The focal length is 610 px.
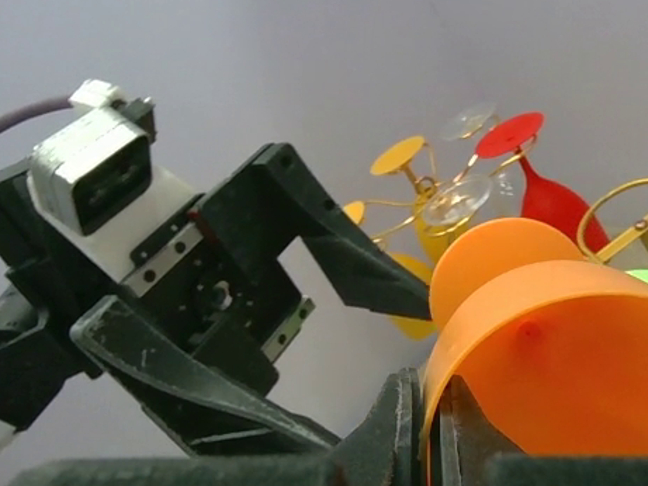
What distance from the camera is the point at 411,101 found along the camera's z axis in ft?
3.006

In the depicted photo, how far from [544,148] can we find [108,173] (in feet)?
2.606

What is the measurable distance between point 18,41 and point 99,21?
8.4cm

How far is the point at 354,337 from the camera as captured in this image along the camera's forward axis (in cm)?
93.7

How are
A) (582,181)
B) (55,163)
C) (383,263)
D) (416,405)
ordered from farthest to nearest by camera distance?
(582,181)
(383,263)
(55,163)
(416,405)

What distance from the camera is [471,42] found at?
899 mm

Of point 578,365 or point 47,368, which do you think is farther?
point 47,368

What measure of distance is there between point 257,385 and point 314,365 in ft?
1.944

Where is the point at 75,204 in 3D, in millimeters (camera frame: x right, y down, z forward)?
(-100, -16, 273)

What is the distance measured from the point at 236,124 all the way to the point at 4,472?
1.627 ft

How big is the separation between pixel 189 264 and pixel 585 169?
2.420 ft

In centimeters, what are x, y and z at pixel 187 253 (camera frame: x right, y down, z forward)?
(-6.5, 0.5, 31.7)

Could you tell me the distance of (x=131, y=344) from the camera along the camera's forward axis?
27.5cm

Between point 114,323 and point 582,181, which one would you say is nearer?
point 114,323

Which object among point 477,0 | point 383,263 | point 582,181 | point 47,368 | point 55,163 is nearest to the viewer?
point 55,163

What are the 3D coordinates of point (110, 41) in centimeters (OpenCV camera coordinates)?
(-24.0, -23.2, 75.5)

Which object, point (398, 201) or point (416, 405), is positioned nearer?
point (416, 405)

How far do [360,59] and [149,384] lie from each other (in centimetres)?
69.3

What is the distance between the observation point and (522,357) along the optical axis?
160mm

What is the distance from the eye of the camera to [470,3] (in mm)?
844

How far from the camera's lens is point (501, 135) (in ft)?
1.928

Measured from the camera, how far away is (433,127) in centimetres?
93.8

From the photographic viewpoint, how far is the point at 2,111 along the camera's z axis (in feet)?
2.386
